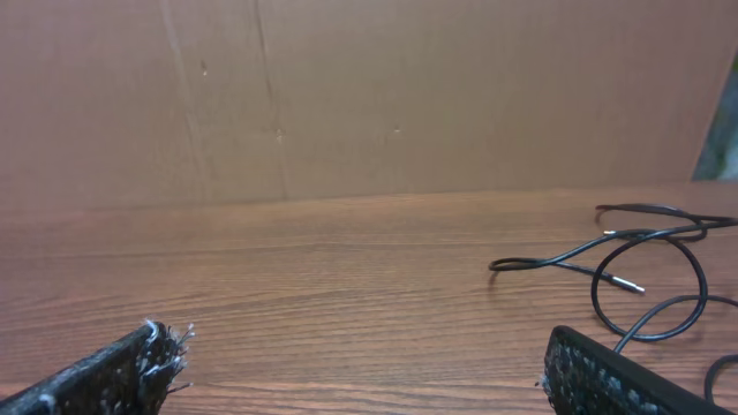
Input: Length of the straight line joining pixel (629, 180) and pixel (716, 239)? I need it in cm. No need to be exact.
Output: 18cm
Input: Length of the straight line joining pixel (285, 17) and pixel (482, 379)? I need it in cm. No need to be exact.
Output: 52cm
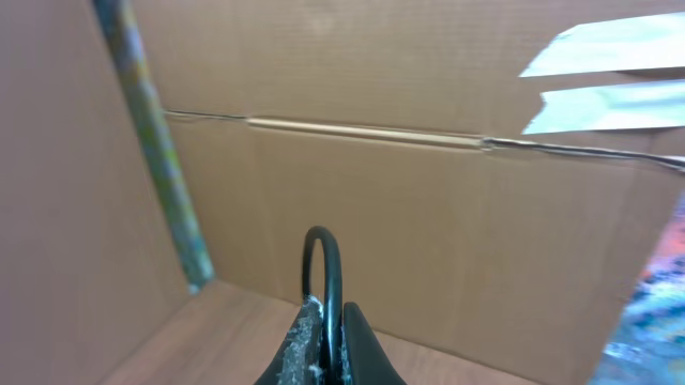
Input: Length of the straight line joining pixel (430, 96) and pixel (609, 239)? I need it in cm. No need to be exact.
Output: 28cm
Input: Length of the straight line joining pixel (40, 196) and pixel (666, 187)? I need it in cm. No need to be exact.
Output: 83cm
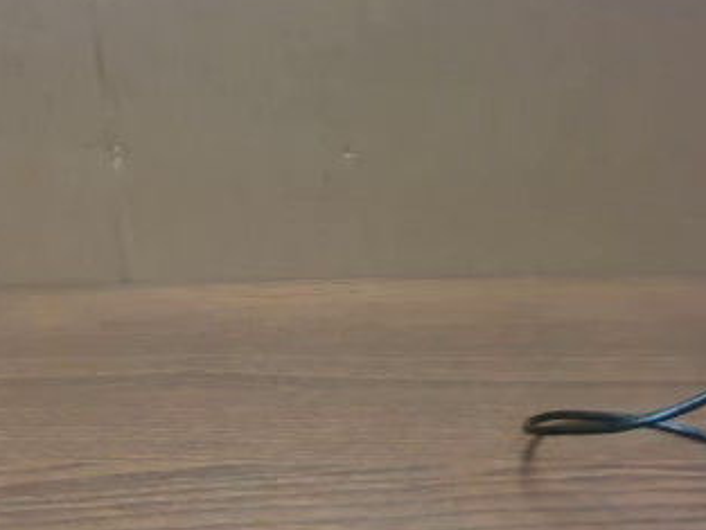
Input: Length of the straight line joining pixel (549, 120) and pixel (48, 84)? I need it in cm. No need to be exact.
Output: 40cm
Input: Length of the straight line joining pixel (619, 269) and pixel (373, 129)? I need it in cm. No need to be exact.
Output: 24cm
